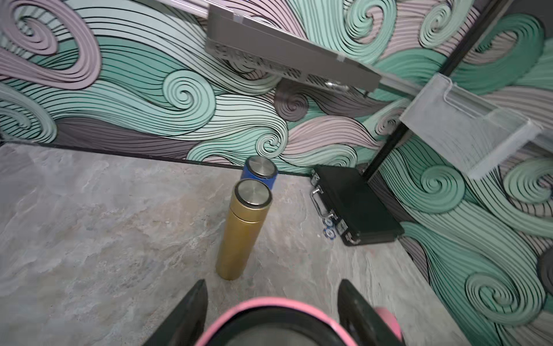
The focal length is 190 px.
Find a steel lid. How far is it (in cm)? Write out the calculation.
Location: (252, 191)
Edges: (235, 187), (271, 199)
Size in pixels = √((271 - 235)² + (199 - 187)²) = 38 px
Physical size ≈ 5.8 cm
Distance from the camera = focal length · physical size / size in pixels = 190 · 5.8 / 38 = 29.0 cm
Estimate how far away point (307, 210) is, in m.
0.641
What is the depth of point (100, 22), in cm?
41.6
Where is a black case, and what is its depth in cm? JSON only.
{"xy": [365, 224], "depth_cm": 58.0}
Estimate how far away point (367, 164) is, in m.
0.876
